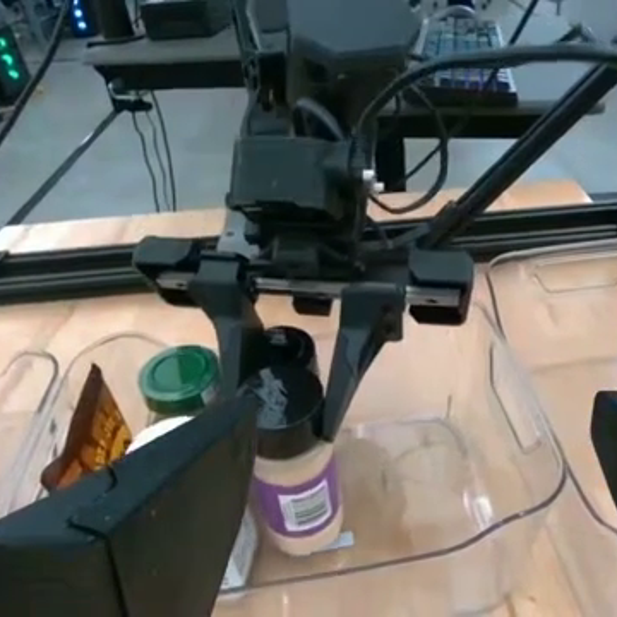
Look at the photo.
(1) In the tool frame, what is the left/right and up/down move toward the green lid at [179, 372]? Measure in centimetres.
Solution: left 11.6 centimetres, then down 8.0 centimetres
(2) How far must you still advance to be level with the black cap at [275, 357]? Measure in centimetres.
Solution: roughly 17.8 centimetres
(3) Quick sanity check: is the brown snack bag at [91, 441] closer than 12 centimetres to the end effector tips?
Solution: no
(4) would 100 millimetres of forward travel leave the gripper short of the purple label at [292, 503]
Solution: yes
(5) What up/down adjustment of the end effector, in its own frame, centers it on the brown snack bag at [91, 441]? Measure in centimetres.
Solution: down 9.6 centimetres
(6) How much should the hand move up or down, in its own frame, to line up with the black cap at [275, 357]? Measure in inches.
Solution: down 2.7 inches
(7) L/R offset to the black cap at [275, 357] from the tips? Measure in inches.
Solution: left 2.4 inches
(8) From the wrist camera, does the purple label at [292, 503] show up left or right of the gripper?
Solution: left
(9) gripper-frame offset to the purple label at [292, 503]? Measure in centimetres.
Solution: left 5.2 centimetres, then down 14.0 centimetres, then forward 14.7 centimetres
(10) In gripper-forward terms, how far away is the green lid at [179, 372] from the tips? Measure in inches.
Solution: roughly 7.1 inches
